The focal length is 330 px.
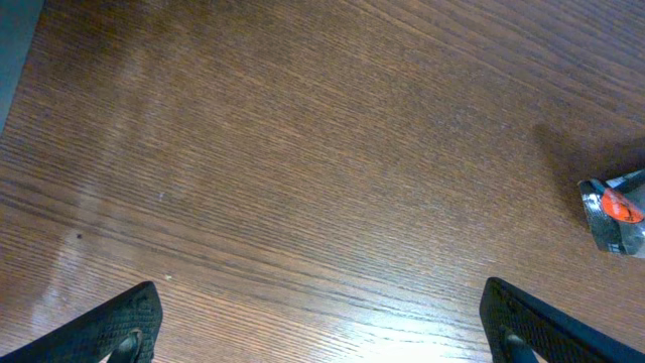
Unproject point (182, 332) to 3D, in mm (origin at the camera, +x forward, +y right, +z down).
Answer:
(188, -82, 87)

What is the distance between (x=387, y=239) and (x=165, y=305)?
0.436ft

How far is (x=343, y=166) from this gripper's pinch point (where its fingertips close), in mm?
100

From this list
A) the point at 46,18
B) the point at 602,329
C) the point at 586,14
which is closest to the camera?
the point at 46,18

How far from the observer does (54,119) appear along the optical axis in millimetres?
170

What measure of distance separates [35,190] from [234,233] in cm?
10.7

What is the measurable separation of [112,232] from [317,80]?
5.54 inches

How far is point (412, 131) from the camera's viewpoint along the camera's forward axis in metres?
0.18

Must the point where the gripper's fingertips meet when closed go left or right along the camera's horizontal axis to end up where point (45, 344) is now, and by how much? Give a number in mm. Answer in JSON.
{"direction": "left", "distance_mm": 51}

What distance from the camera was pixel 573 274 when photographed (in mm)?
204

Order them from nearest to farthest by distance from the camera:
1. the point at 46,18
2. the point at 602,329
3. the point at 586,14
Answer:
the point at 46,18 < the point at 586,14 < the point at 602,329

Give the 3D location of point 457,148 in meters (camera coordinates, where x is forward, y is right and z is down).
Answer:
(0.188, 0.077, -0.019)

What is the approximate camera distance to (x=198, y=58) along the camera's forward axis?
0.17m

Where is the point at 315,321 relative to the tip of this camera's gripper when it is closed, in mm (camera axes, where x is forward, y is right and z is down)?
(99, -4, 49)

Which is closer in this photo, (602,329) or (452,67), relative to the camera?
(452,67)

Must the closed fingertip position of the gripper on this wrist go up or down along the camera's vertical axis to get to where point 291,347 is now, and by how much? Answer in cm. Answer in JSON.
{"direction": "down", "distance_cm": 6.5}

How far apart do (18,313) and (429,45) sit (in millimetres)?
272

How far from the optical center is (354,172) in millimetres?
185

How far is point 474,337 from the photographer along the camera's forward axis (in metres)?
0.20

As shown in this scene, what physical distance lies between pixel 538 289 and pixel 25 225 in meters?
0.30

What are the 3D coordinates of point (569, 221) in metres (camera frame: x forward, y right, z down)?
(0.199, 0.152, 0.024)

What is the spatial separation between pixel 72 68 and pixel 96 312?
6.00 inches

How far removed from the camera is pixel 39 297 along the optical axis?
0.18m

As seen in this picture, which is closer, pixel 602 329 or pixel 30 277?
pixel 30 277

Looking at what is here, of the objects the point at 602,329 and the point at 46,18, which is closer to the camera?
the point at 46,18

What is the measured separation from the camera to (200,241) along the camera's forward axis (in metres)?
0.18

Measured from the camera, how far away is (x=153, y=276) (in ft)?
0.60
